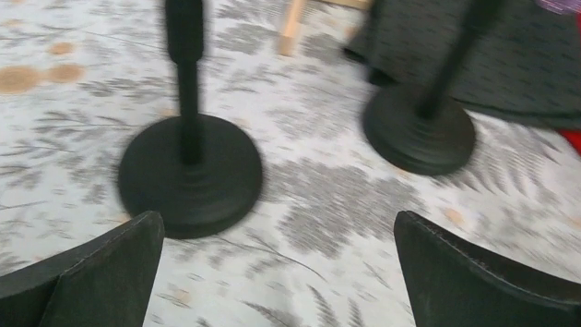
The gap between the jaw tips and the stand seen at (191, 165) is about 0.150m.
